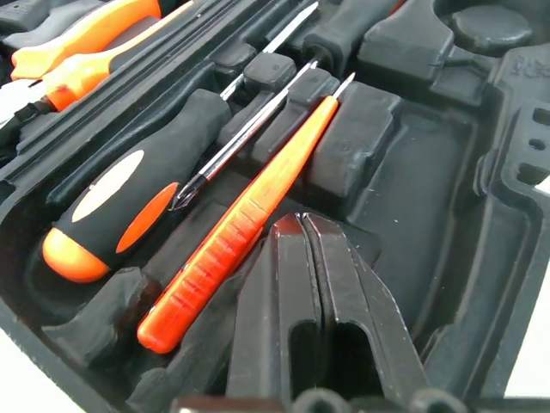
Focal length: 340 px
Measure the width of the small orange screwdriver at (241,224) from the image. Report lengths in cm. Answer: 1.2 cm, roughly.
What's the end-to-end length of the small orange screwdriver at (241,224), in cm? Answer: That's around 10.3 cm.
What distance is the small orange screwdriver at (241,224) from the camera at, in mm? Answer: Roughly 100 mm from the viewpoint.
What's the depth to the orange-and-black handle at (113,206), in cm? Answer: Around 10.6 cm.
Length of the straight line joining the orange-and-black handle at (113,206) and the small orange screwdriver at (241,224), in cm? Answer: Just about 4.1 cm.
